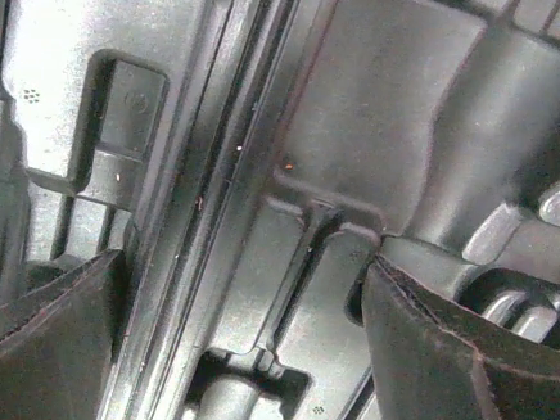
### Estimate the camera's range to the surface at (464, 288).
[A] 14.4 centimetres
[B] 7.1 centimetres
A

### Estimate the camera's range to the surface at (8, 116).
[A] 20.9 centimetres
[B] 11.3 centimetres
B

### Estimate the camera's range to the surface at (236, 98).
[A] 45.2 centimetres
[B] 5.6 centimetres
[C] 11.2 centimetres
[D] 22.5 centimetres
C

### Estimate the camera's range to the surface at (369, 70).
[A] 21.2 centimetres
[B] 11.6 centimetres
B

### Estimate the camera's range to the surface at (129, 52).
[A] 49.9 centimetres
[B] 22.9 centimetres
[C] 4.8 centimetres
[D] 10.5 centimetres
D

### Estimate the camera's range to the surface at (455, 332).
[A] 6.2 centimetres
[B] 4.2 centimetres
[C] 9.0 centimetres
C

